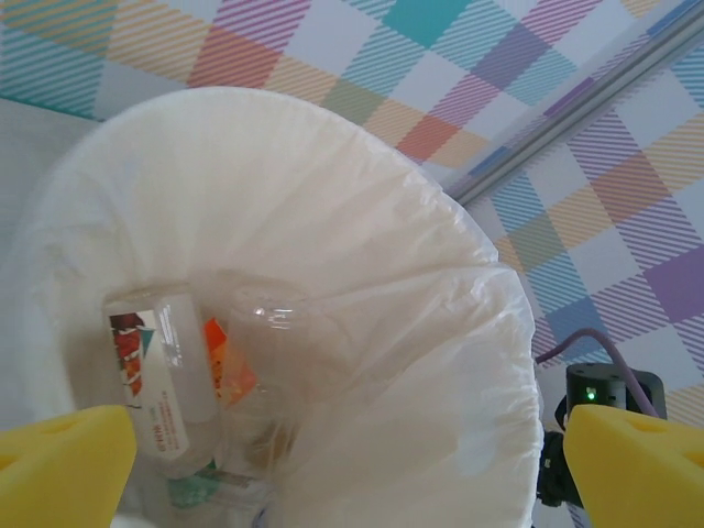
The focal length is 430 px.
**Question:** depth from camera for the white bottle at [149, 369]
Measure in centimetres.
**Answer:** 31.6 centimetres

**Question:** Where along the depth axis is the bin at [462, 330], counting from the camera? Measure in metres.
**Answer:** 0.295 metres

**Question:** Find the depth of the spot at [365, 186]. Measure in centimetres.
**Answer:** 30.7 centimetres

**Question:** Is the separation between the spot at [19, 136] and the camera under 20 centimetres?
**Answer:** no

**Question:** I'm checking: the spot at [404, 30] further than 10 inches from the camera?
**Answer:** yes

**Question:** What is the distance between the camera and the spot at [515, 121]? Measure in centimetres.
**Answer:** 75.8 centimetres

